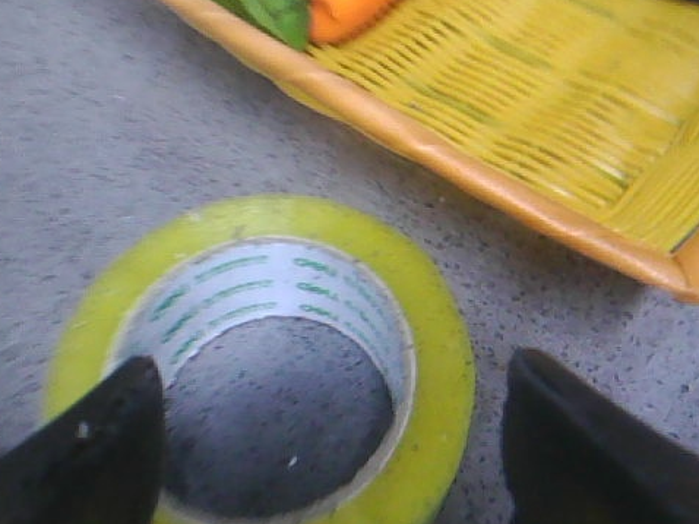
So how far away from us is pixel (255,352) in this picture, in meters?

Approximately 0.240 meters.

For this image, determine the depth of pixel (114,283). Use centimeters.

Maybe 19.8 centimeters.

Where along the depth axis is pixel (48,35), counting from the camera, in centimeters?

Somewhere near 32.2 centimeters.

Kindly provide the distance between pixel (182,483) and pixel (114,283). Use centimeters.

~6.5 centimeters

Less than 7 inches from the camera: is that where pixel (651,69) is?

No

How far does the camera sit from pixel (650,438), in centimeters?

Looks like 8.7 centimeters.

